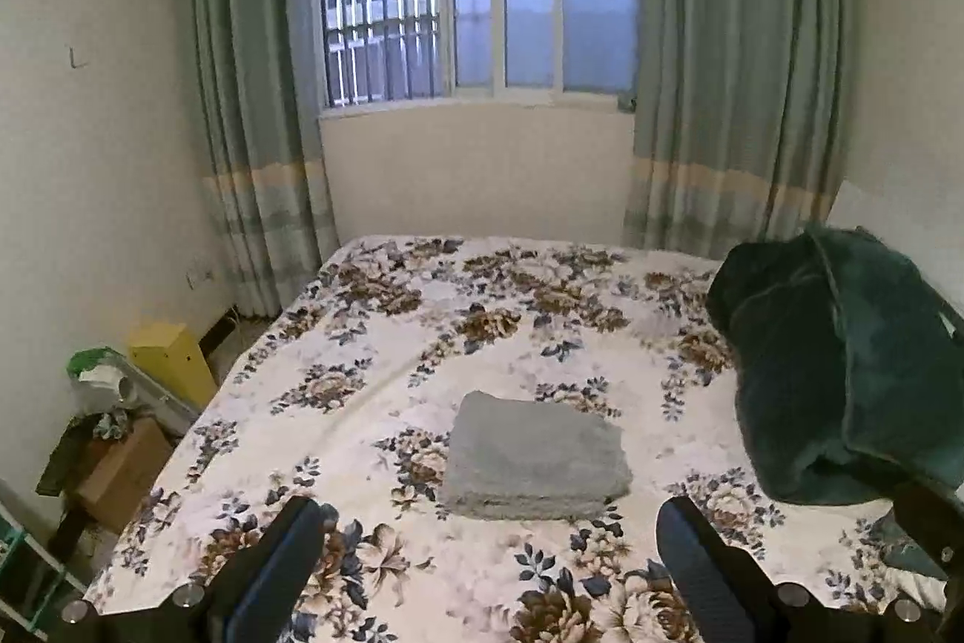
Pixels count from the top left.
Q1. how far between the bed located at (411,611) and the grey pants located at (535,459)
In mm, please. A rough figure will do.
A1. 353 mm

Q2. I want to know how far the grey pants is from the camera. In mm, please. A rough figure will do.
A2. 816 mm

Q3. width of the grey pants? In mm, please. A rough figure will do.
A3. 339 mm

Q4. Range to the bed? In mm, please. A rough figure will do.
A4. 589 mm

